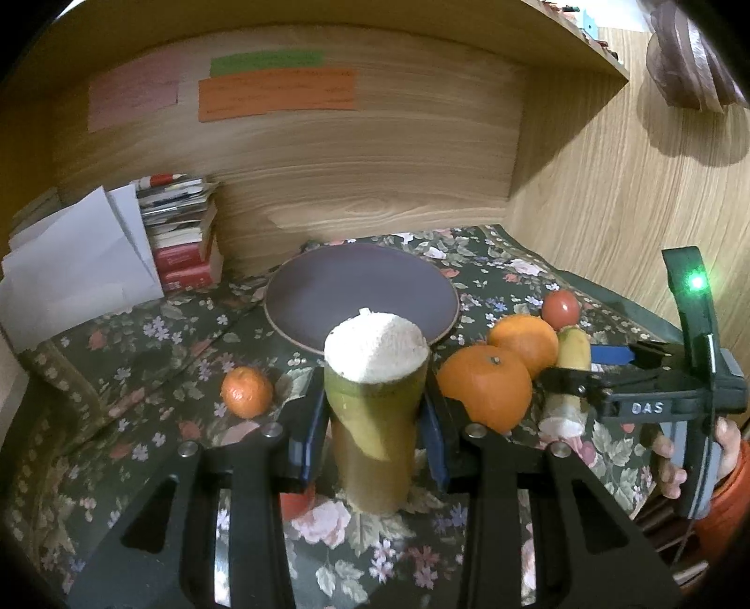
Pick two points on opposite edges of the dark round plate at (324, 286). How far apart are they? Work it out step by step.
True size ≈ 19.6 cm
Opposite edges: (264, 305), (454, 288)
Size in pixels = √((454 - 264)² + (305 - 288)²) = 191 px
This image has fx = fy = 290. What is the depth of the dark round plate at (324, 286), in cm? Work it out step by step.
Distance = focal length × true size / size in pixels = 290 × 19.6 / 191 = 29.8 cm
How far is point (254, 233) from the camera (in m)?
0.377
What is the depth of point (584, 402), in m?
0.160
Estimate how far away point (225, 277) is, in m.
0.337
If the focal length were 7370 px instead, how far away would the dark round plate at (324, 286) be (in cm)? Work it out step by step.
Distance = focal length × true size / size in pixels = 7370 × 19.6 / 191 = 756.3 cm
